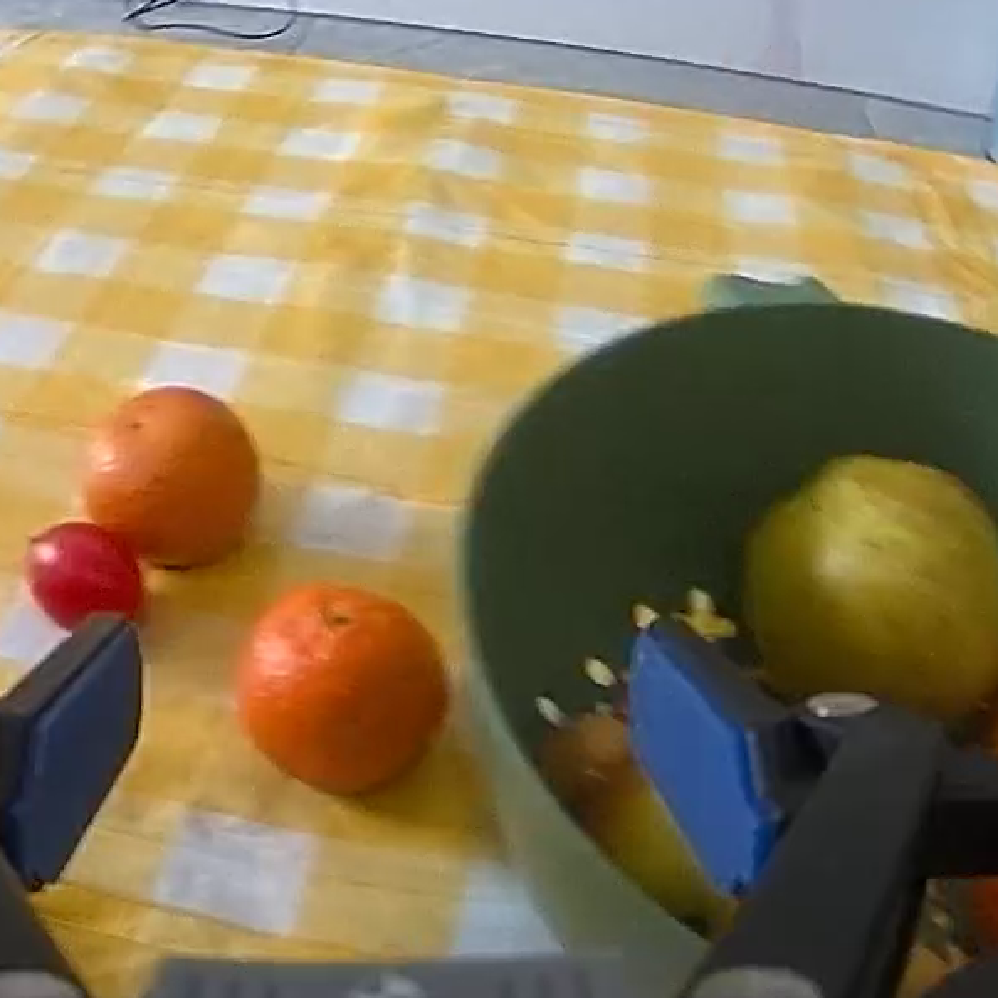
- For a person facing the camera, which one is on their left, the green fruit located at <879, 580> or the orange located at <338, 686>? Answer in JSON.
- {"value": "the green fruit"}
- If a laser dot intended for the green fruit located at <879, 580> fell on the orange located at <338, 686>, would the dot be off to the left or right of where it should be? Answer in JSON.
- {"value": "left"}
